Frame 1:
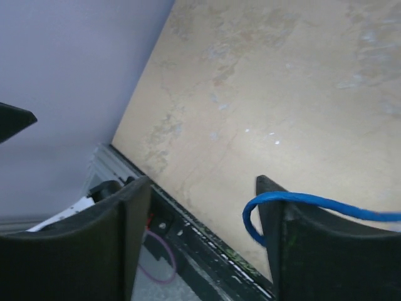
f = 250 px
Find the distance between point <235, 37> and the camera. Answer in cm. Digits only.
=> 57.6
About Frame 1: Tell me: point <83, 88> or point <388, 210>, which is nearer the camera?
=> point <388, 210>
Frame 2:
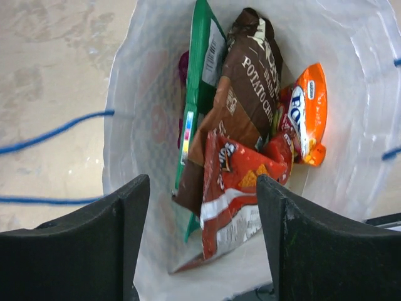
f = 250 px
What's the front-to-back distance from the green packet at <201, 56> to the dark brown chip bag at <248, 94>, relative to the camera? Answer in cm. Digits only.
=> 4.6
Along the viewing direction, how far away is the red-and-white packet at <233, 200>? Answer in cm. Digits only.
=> 29.1
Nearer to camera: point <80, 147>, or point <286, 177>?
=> point <286, 177>
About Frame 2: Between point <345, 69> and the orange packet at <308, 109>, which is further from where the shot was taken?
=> orange packet at <308, 109>
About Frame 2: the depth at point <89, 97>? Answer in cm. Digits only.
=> 52.3
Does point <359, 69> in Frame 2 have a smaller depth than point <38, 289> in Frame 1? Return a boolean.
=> False
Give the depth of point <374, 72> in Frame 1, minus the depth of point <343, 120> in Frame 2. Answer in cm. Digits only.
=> 13.4
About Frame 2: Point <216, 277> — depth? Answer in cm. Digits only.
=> 24.6
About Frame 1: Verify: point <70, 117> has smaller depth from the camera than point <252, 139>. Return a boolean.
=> False
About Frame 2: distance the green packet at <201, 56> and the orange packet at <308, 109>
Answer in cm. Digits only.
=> 15.8
